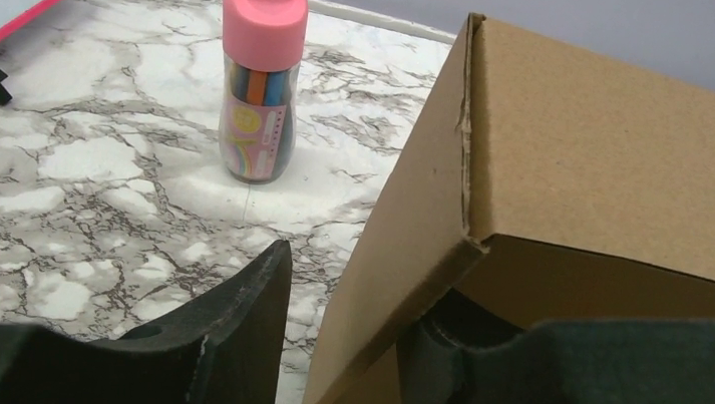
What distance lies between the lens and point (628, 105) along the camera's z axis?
0.097 metres

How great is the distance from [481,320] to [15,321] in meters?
0.245

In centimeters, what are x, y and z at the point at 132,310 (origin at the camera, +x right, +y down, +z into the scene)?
(-11.8, 5.7, 22.8)

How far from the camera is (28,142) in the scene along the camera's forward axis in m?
0.278

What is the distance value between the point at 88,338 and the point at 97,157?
123 mm

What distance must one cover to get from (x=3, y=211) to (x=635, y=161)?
0.997ft

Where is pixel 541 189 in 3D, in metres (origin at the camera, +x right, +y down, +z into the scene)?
(0.033, -0.002, 0.077)

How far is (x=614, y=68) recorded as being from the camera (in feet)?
0.344

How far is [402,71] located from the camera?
0.420 metres

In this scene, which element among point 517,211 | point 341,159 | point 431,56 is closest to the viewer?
point 517,211

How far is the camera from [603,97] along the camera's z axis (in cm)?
9.6

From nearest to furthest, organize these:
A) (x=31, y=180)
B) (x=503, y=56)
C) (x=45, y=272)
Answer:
(x=503, y=56), (x=45, y=272), (x=31, y=180)

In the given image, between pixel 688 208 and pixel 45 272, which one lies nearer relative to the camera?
pixel 688 208

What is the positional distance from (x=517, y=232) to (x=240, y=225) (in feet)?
0.743

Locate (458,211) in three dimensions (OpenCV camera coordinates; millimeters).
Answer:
(18, 2, 76)

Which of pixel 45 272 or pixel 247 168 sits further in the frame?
pixel 247 168

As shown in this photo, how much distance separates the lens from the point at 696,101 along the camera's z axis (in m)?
0.107

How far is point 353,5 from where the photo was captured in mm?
484

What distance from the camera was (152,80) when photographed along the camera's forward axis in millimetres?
337

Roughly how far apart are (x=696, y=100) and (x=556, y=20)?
0.442 metres

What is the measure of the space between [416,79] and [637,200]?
13.93 inches

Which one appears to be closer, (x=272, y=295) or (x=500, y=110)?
(x=500, y=110)

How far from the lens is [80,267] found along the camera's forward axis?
0.236m
